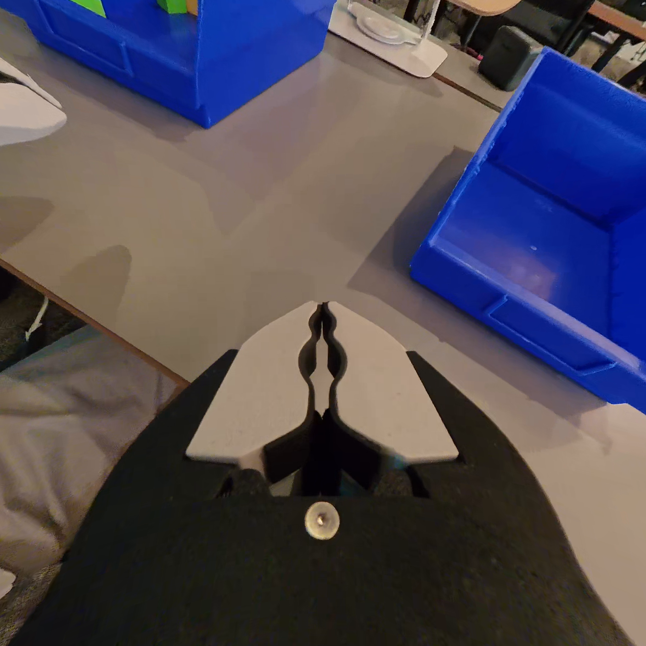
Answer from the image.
Question: How far does the camera sit from the dark speaker-like box at pixel 509,57?
Answer: around 18.7 inches

Question: Using depth, how far is the dark speaker-like box at pixel 509,57 from pixel 283,482?
Answer: around 27.4 inches

Question: Pixel 330,304 and pixel 483,10: distance?
Answer: around 18.9 inches

Question: From the camera, how far is pixel 330,304?
Answer: around 4.8 inches

Question: I need to know which of pixel 631,324 and pixel 544,620 is farther from the camera.
Answer: pixel 631,324

Question: What depth does the camera see pixel 283,482 at?
Answer: around 6.1 inches

Question: Am I right that pixel 483,10 is closer to the camera than pixel 70,134, or not?
Answer: no

Question: Report the depth value at pixel 5,167.
Answer: around 7.9 inches

